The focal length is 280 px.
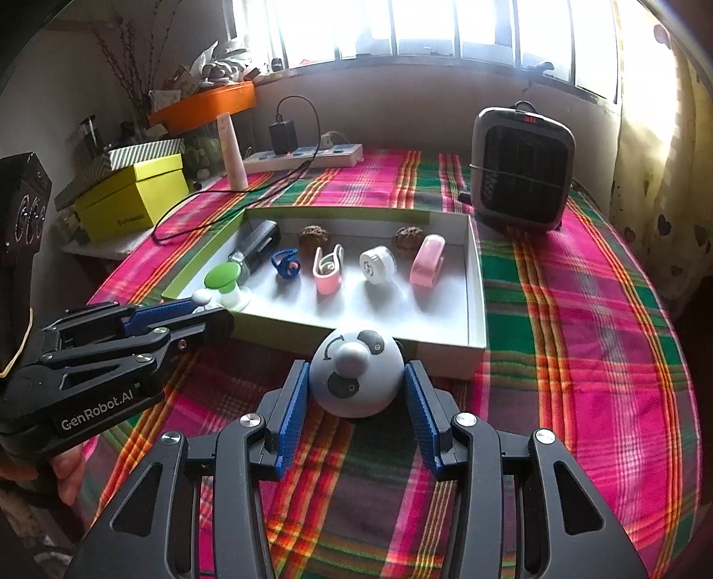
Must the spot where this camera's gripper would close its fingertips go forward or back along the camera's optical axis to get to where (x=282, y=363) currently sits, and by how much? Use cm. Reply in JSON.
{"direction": "forward", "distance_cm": 5.2}

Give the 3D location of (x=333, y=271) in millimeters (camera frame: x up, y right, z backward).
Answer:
(22, -17, -220)

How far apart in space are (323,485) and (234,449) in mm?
84

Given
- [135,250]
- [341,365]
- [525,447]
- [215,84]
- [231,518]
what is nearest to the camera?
[231,518]

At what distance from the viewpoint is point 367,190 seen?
1.166 ft

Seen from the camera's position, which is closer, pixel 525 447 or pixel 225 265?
pixel 525 447

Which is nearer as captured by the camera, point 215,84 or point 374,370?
point 374,370

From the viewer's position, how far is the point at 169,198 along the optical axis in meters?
0.43

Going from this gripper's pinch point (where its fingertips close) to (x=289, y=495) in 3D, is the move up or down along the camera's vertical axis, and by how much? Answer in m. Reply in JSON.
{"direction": "down", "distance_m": 0.071}

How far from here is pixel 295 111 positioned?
560mm

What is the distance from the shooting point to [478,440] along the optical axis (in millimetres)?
66

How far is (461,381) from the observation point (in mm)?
157

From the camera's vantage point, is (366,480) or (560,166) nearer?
(366,480)

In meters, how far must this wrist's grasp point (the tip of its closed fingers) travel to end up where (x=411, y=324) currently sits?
0.07

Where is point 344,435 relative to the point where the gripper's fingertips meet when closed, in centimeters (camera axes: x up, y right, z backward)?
(-4.1, -0.7, -1.3)

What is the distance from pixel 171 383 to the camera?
0.564 ft

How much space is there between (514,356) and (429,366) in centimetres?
6.7

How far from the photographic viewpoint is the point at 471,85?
0.41 meters

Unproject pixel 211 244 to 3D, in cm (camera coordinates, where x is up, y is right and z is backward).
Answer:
(5.3, -14.1, -24.2)

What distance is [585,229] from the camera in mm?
272

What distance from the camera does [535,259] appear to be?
0.762ft

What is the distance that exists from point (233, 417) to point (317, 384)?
0.09 m

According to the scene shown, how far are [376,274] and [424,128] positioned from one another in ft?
1.62

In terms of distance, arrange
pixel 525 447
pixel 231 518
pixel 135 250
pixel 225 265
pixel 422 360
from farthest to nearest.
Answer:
pixel 135 250, pixel 225 265, pixel 422 360, pixel 525 447, pixel 231 518

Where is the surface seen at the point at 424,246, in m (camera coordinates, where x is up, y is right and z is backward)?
(0.042, 0.056, -0.215)

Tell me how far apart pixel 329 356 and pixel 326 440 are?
63mm

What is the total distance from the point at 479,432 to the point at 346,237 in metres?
0.23
